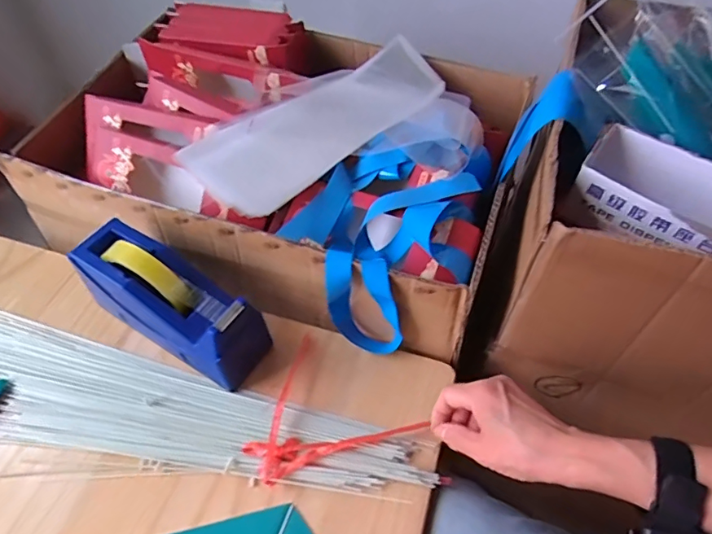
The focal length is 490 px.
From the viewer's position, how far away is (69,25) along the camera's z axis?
4.455ft

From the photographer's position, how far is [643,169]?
48.8 cm

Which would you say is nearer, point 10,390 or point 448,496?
point 448,496

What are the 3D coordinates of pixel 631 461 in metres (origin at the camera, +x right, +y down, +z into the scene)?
(0.184, 0.130, 0.331)

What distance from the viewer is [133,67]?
0.728m

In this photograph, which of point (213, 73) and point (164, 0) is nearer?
point (213, 73)

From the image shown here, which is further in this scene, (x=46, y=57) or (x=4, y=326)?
(x=46, y=57)

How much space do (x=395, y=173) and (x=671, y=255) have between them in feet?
0.957

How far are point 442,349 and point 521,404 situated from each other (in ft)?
0.485

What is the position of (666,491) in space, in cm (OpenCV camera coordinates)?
(19.7, 14.2, 31.4)

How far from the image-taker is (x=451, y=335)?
514 millimetres

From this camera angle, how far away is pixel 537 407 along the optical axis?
1.274 feet

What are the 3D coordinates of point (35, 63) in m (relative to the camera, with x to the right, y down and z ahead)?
(-0.929, -0.591, 1.433)

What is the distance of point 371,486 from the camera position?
44.8 cm

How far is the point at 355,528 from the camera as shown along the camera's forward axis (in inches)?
17.16

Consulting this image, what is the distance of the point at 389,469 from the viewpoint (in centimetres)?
45.4

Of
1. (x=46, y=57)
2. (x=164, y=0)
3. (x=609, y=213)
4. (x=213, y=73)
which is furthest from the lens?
(x=46, y=57)

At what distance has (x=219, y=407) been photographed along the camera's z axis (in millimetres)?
491

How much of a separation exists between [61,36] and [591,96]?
57.16 inches

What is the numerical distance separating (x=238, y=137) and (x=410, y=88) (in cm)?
25.2

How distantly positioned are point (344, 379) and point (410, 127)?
30.6 cm

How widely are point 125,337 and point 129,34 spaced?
1127 mm

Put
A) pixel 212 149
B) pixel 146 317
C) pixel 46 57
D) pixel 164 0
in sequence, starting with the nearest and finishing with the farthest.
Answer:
pixel 146 317
pixel 212 149
pixel 164 0
pixel 46 57
